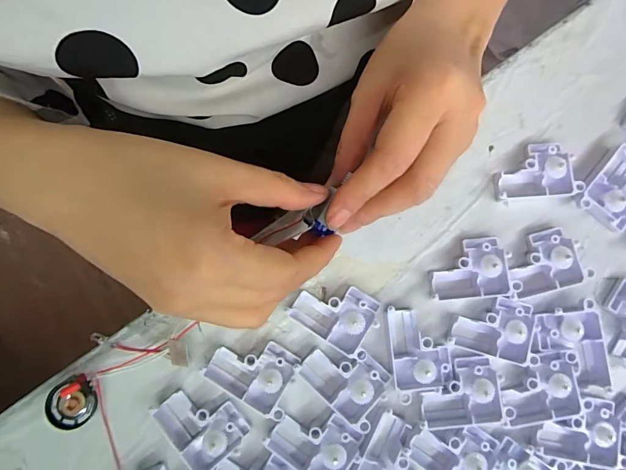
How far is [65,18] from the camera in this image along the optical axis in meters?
0.158

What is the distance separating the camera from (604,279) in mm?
239

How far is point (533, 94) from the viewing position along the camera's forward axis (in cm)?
25.3

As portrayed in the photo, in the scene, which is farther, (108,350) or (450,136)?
(108,350)

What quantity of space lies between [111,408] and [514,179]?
279 mm

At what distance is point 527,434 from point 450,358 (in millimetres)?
64

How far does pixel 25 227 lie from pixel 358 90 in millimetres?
1088

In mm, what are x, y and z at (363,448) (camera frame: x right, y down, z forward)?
(28, 121, 215)

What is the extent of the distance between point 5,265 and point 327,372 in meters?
1.065

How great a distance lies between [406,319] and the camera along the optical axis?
0.231 meters

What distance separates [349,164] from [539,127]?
14.0cm

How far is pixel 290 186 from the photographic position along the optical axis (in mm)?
189

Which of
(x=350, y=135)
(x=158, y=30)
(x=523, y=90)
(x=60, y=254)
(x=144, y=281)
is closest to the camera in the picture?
(x=144, y=281)

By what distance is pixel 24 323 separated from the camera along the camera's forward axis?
921 mm

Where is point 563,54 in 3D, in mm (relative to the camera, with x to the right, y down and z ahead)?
(171, -123, 259)

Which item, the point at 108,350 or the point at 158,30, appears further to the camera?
the point at 108,350

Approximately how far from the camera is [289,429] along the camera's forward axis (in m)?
0.222

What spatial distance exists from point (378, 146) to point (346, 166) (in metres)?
0.034

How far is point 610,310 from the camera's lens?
233 mm

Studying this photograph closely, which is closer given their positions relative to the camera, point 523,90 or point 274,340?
point 274,340

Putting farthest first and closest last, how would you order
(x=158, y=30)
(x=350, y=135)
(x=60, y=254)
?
(x=60, y=254) → (x=350, y=135) → (x=158, y=30)

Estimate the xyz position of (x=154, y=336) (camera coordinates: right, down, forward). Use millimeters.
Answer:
(-94, 60, 226)

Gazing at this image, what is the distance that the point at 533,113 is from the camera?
0.252 metres
